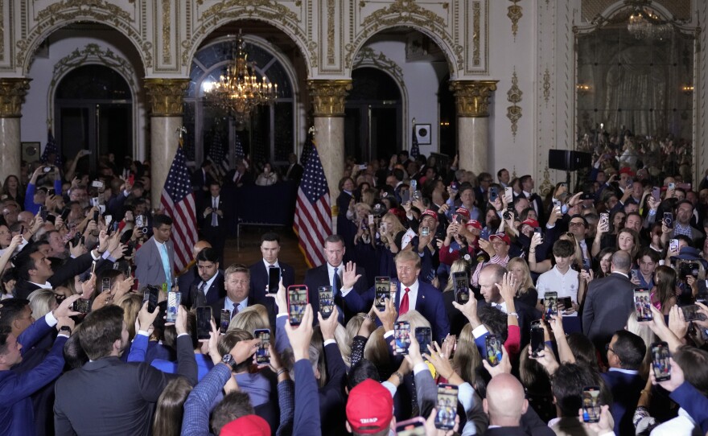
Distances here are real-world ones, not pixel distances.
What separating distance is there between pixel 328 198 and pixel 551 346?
9.02 m

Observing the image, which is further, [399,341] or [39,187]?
[39,187]

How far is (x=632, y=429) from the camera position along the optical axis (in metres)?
6.15

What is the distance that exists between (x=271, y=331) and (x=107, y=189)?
11792 mm

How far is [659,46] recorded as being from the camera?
20.9 metres

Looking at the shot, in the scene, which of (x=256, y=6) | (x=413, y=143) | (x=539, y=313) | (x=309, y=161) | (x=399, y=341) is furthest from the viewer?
(x=413, y=143)

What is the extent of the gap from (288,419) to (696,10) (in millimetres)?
17824

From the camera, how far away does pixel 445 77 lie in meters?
26.5

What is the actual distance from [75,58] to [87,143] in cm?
224

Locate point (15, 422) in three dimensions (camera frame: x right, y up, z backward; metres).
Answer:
(-2.09, -1.26, -6.09)

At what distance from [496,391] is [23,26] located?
1608 cm

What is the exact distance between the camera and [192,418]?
16.8 feet

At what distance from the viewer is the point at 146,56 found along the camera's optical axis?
1917 cm

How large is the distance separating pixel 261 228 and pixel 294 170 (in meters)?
1.58

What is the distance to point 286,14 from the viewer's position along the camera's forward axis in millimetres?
19453

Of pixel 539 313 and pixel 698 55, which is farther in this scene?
pixel 698 55

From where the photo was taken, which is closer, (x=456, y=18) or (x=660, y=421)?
(x=660, y=421)

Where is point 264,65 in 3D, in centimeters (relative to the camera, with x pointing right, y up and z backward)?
(-235, 400, -2592)

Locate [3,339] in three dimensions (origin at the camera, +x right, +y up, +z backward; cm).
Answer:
(-214, -74, -604)

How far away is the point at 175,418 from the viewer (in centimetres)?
534

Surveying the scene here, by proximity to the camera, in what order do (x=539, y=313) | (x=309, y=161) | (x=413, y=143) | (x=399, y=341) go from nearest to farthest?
1. (x=399, y=341)
2. (x=539, y=313)
3. (x=309, y=161)
4. (x=413, y=143)

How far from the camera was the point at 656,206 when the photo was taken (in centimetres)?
1420

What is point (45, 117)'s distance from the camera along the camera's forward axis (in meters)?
24.9
